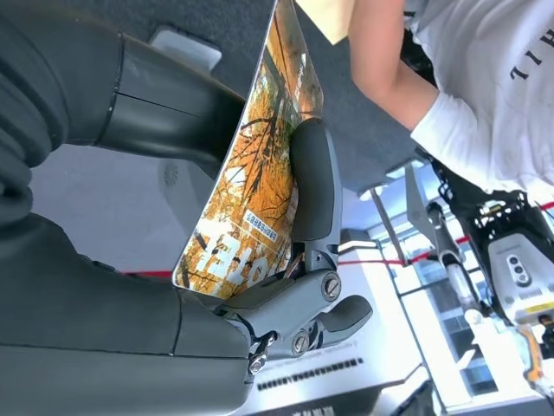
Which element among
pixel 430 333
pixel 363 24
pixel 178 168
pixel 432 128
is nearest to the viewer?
pixel 363 24

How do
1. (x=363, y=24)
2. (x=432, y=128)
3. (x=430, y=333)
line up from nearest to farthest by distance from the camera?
(x=363, y=24), (x=432, y=128), (x=430, y=333)

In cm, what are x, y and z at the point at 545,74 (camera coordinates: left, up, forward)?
(-47.9, 23.8, 64.4)

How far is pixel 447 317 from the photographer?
539.3cm

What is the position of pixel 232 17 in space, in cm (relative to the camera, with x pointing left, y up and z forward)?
(17.0, 73.3, 144.7)

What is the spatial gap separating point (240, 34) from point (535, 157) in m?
1.237

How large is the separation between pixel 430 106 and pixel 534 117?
17.8cm

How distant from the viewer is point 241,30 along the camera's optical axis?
1.520 m

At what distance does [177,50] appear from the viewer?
1464mm

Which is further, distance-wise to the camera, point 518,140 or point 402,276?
point 402,276

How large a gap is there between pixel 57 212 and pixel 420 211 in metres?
2.902

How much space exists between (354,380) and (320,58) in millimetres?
4549

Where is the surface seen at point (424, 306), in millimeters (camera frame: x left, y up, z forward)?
(-2258, -1502, 5587)

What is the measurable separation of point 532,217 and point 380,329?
3.720 metres

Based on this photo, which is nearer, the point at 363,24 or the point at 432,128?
the point at 363,24

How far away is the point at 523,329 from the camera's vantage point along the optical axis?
5.050 feet

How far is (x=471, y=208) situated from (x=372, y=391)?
4007 millimetres

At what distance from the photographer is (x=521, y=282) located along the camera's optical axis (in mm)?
1525

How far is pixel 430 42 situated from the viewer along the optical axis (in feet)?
2.812

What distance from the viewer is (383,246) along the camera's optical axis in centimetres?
600.9

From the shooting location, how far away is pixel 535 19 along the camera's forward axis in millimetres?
662

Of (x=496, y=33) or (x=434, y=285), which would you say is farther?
(x=434, y=285)

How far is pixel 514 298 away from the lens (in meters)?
1.539
